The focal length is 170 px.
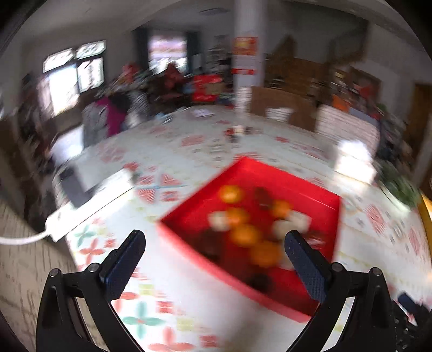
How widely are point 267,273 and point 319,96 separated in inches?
141.45

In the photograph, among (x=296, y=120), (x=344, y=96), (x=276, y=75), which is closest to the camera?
(x=296, y=120)

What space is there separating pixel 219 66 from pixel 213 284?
3.15 meters

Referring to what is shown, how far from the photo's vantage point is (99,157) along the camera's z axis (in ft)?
1.40

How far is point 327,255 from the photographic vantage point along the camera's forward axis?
191 millimetres

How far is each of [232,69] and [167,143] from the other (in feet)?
8.54

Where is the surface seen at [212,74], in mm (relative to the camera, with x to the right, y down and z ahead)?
(-54, -1878, 2472)

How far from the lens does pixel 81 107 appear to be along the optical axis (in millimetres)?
3241

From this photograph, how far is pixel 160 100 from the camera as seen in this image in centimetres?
290.1

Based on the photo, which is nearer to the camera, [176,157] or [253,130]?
[176,157]

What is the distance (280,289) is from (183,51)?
7.24 metres

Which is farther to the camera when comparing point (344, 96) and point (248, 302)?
point (344, 96)

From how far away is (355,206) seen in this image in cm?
27.8

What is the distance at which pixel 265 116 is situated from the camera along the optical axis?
2.948 feet

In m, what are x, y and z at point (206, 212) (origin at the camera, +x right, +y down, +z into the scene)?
(-0.014, 0.049, 0.271)

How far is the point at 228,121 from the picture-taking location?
2.154 feet

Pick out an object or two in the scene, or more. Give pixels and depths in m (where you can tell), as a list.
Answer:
- white power strip (88, 206): 0.243 m
- tray (189, 244)

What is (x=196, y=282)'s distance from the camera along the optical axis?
0.18 m
